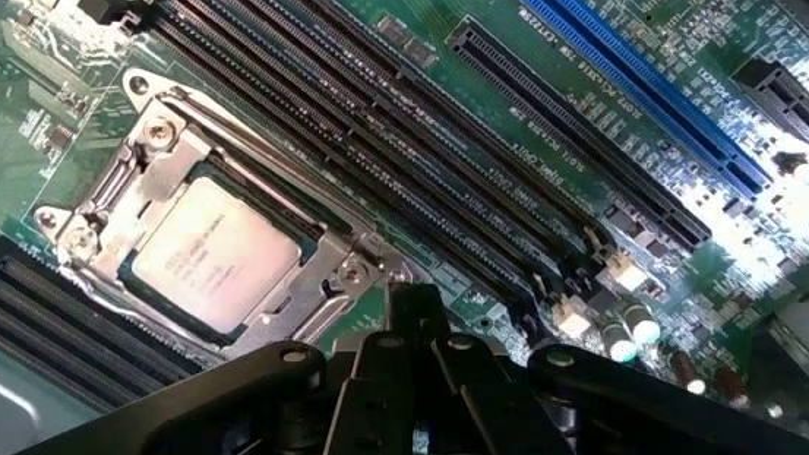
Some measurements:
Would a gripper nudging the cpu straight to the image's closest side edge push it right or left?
left
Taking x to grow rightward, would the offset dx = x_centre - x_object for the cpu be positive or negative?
positive
